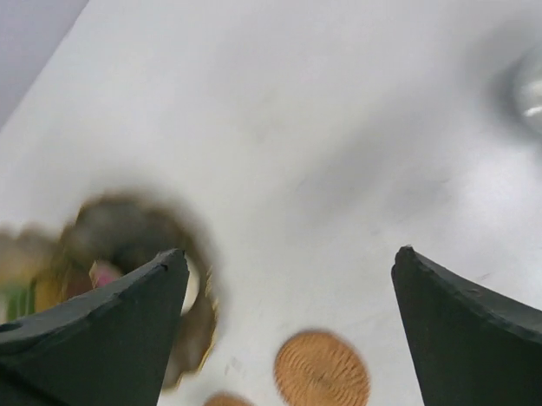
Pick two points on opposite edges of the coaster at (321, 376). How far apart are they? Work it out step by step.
Real size ≈ 10.6 cm
Edge pixels: (275, 373), (367, 373)
Size in the image = 367 - 275 = 92 px
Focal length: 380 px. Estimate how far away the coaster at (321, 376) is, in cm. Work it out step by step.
Depth = focal length · real size / size in the image = 380 · 10.6 / 92 = 43.8 cm
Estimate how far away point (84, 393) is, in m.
0.077
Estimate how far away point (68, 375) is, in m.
0.071
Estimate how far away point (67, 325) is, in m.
0.076
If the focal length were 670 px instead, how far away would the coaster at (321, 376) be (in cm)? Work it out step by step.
Depth = focal length · real size / size in the image = 670 · 10.6 / 92 = 77.2 cm
